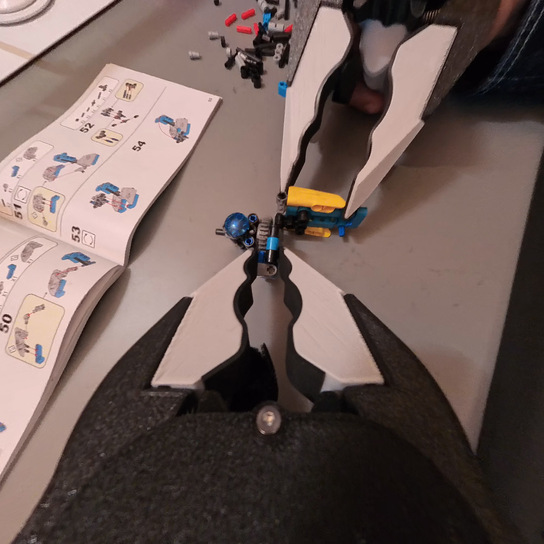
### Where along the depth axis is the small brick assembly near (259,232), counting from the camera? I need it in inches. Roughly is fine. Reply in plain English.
Measured from the camera, the small brick assembly near (259,232) is 6 inches away.

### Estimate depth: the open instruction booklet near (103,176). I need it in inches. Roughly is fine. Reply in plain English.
The open instruction booklet near (103,176) lies at roughly 7 inches from the camera.

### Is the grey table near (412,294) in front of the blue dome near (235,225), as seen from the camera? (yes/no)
no

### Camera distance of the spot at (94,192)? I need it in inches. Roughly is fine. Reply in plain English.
The picture puts the spot at (94,192) at a depth of 7 inches.

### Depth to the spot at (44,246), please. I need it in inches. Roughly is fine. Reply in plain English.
The picture puts the spot at (44,246) at a depth of 7 inches.

